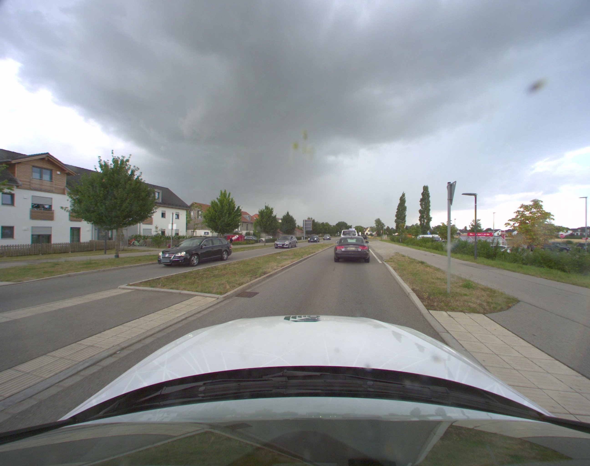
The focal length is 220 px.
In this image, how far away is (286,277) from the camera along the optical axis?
26.0 ft

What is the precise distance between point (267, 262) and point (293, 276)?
3.50m

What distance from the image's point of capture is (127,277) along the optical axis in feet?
26.6

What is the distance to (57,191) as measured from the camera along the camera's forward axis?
22.5 meters

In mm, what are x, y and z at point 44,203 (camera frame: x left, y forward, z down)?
(25016, 21682, -2759)

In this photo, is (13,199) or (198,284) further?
(13,199)

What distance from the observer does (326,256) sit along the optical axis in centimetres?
1480

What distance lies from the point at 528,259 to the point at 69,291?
21.6 metres

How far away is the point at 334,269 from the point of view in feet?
30.5

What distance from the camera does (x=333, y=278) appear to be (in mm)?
7418

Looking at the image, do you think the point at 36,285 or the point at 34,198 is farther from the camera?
the point at 34,198

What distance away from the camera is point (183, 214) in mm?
38545

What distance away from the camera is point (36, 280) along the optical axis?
24.9 ft

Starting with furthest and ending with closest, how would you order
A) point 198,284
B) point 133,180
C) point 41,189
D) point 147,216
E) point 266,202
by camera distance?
point 266,202
point 41,189
point 147,216
point 133,180
point 198,284

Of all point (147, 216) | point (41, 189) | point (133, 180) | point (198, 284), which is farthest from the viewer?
point (41, 189)

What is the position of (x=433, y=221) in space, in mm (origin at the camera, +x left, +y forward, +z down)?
(-41988, 69039, -3117)

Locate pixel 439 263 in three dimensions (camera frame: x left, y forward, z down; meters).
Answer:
(-7.14, 11.25, 1.60)

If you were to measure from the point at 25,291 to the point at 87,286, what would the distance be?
1.39 m

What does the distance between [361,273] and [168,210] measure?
3620cm

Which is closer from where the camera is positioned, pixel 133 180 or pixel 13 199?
pixel 133 180

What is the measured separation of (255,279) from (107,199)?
40.5ft

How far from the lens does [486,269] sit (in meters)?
9.69

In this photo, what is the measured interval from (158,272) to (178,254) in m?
1.49
